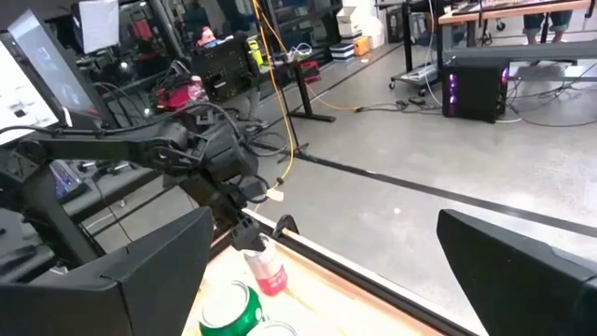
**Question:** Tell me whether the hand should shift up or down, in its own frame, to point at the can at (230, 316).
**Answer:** down

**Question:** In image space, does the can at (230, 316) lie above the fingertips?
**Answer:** no

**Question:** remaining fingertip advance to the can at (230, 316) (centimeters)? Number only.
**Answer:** 12.5

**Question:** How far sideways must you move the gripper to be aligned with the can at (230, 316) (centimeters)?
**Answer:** left: 8.2

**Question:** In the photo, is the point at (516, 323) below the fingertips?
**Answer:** yes

